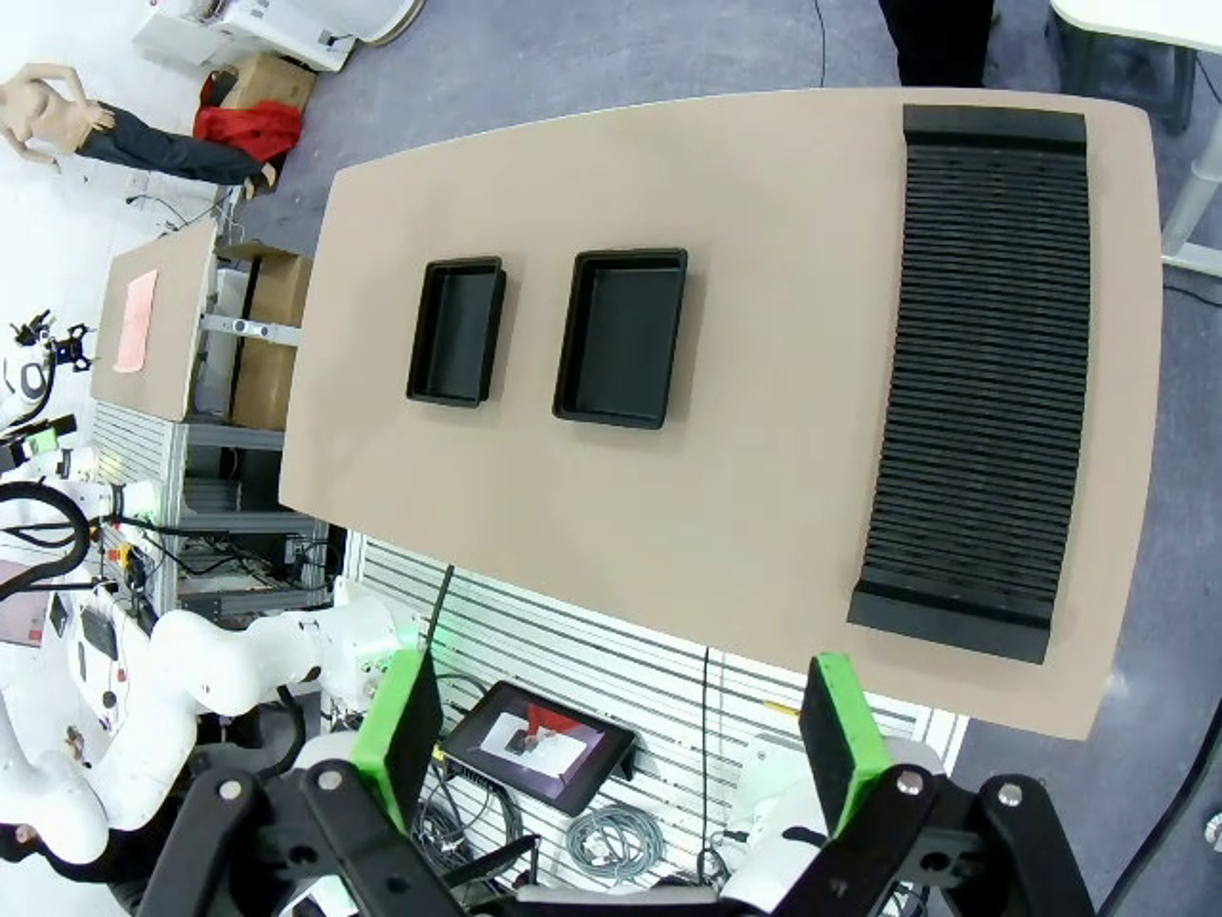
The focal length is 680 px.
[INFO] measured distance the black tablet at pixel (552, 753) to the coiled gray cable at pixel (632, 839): 0.17 m
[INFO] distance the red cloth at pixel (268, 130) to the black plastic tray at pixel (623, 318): 2.74 m
